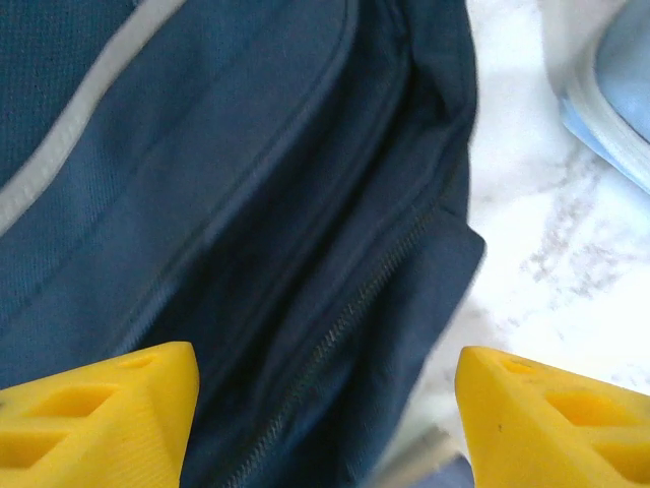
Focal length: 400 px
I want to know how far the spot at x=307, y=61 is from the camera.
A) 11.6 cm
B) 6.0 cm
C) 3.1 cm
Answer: A) 11.6 cm
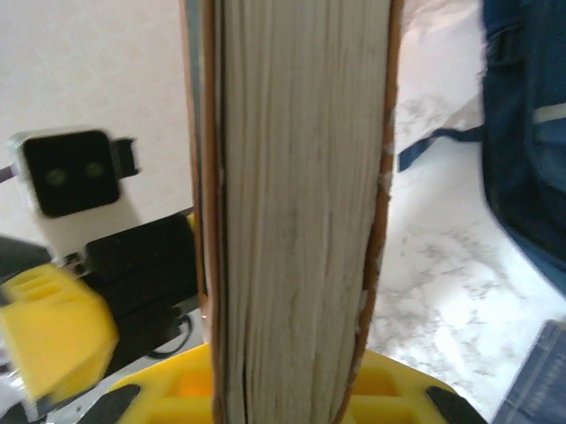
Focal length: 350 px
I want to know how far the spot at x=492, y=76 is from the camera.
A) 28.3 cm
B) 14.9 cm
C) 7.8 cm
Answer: A) 28.3 cm
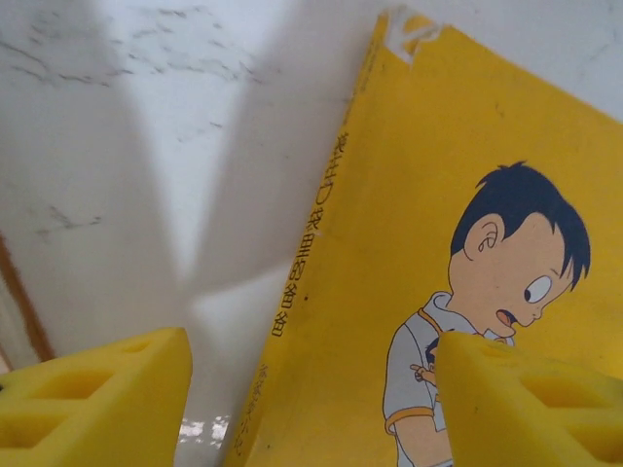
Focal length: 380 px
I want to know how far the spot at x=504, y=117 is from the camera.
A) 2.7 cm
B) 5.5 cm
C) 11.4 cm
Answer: C) 11.4 cm
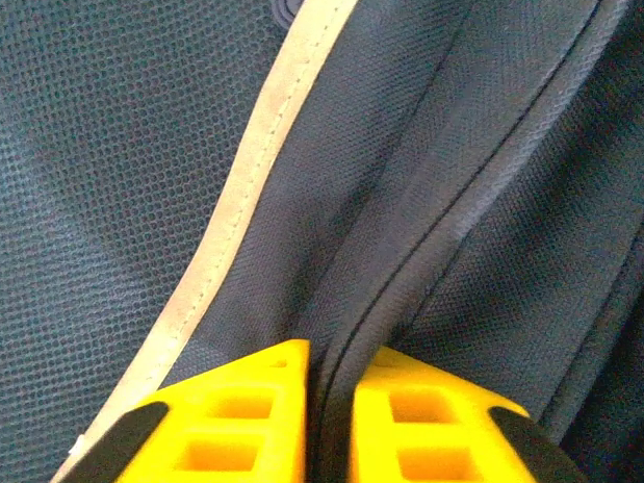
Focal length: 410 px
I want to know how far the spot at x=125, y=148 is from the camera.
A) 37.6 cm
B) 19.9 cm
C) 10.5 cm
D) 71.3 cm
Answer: C) 10.5 cm
